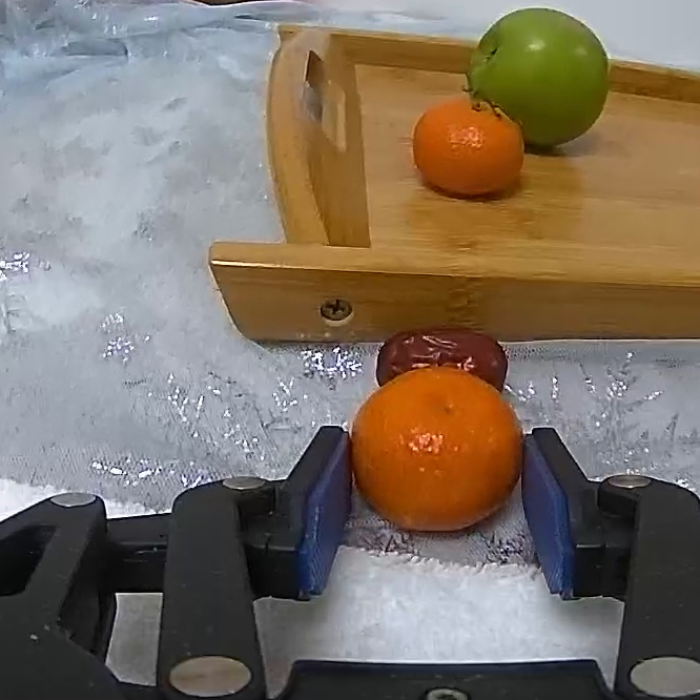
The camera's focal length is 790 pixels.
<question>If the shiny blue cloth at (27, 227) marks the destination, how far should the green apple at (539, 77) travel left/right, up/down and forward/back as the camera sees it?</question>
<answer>182 millimeters left, 62 millimeters down, 63 millimeters back</answer>
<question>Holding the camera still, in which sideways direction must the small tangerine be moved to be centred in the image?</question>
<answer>Left</answer>
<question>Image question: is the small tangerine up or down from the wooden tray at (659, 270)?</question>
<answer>Up</answer>
